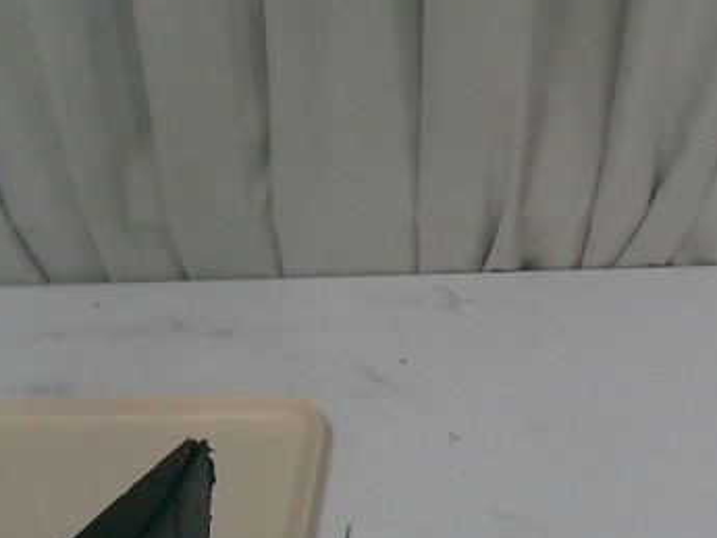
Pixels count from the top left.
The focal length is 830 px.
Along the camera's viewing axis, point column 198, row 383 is 52.9 cm out.
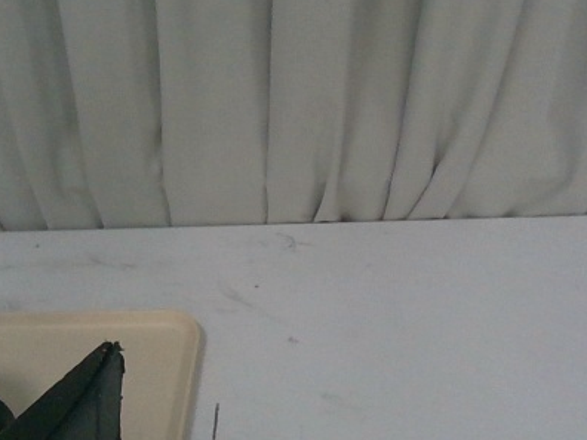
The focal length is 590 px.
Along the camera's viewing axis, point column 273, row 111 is 51.8 cm out.
